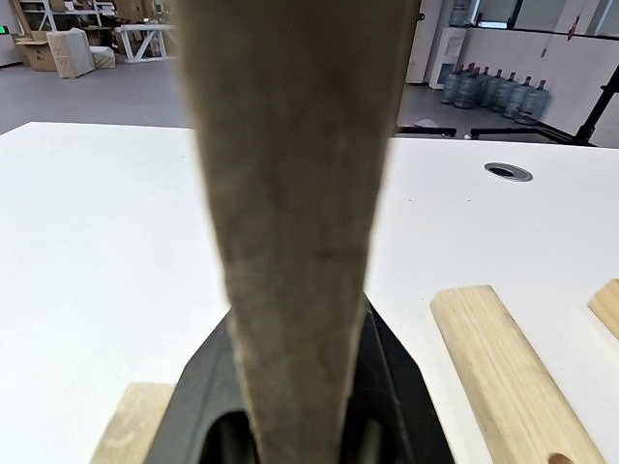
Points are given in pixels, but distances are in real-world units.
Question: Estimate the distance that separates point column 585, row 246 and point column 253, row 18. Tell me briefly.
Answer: 36.3 cm

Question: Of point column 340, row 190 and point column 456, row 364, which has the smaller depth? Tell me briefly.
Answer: It looks like point column 340, row 190 is nearer.

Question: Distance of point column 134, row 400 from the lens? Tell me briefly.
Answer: It's about 13.7 cm away.

